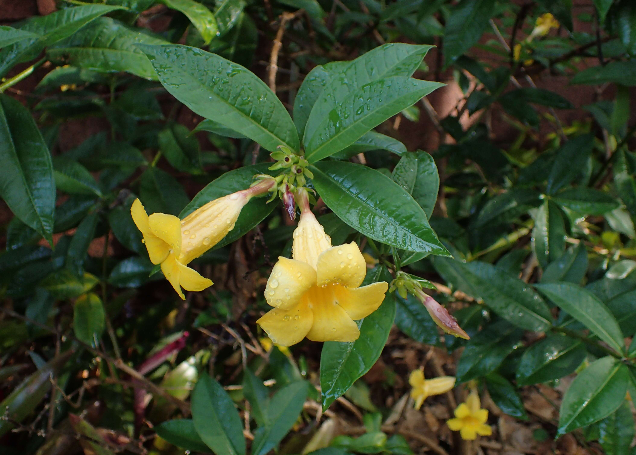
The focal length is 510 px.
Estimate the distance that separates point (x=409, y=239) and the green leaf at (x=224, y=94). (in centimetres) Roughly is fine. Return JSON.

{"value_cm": 11}

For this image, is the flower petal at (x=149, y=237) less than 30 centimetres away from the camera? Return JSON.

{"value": true}

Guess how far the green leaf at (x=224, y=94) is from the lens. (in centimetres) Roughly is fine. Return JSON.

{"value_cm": 23}

